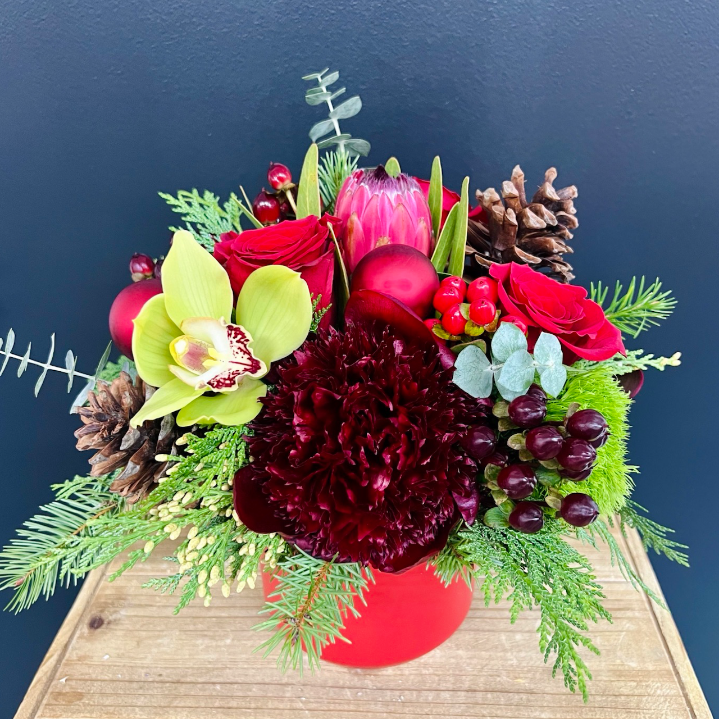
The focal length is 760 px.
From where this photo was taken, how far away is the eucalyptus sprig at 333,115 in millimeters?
Around 501 millimetres
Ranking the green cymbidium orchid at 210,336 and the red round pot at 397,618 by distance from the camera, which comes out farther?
The red round pot
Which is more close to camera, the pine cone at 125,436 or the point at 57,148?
The pine cone at 125,436
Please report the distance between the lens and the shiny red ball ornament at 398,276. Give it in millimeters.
Around 385 millimetres
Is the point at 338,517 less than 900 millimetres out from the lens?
Yes
